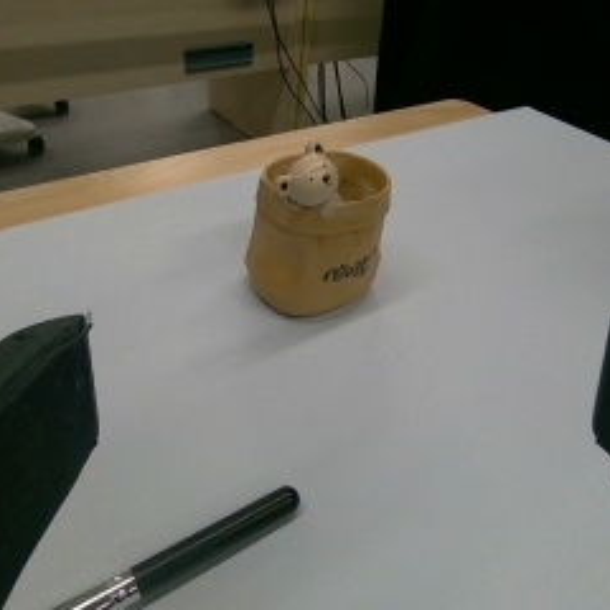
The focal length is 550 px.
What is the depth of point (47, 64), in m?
1.317
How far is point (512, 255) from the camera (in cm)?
41.1
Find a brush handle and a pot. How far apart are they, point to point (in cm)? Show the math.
Brush handle: at (209, 545), depth: about 21.9 cm
Pot: at (321, 235), depth: about 30.3 cm
Difference in the image plane: about 14.3 cm
Depth difference = 30.3 - 21.9 = 8.4 cm
Straight-line distance = sqrt(difference in the image plane^2 + depth difference^2) = sqrt(14.3^2 + 8.4^2) = 16.6 cm
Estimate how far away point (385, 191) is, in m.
0.313
